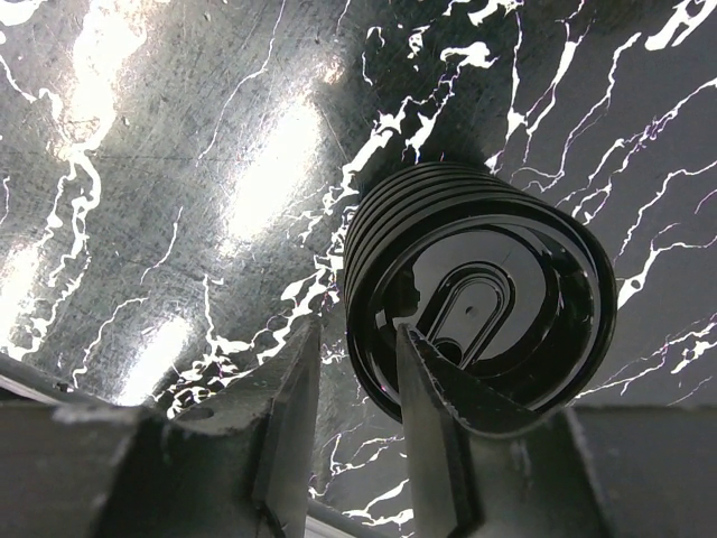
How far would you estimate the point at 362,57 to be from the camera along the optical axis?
0.19m

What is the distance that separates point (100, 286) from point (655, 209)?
29.6 cm

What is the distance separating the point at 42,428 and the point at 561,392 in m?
0.16

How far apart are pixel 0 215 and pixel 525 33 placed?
0.27 metres

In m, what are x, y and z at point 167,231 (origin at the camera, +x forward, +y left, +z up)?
(0.225, 0.100, 0.022)

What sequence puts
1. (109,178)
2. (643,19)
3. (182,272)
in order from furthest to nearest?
(182,272), (109,178), (643,19)

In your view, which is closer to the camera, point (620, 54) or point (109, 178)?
point (620, 54)

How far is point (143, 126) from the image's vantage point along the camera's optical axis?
0.659 feet

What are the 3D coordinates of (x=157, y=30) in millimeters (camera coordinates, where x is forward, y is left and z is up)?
(183, 87, 102)

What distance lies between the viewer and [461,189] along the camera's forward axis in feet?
0.51

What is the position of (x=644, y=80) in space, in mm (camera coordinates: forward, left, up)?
(192, -125, 86)

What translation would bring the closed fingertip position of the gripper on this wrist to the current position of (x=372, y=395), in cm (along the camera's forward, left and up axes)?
(0.9, -0.5, -2.4)

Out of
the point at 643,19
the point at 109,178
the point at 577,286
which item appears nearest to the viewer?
the point at 577,286

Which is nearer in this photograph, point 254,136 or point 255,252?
point 254,136

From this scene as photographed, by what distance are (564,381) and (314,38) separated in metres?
0.17

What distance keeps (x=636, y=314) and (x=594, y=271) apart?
128mm

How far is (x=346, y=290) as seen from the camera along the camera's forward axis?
166mm

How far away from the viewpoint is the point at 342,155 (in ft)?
0.68

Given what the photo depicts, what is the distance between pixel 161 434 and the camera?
0.126 feet

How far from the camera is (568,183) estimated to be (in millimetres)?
213

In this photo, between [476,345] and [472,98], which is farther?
[472,98]

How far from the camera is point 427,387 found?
89 millimetres

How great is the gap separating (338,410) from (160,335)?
0.12m

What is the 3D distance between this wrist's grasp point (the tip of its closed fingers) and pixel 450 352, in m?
0.04

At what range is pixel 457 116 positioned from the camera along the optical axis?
19.9 cm

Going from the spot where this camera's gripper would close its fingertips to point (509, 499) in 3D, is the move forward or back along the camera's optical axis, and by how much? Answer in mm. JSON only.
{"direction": "back", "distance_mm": 105}

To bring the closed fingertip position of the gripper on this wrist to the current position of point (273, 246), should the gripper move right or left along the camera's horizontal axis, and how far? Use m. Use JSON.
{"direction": "left", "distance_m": 0.044}
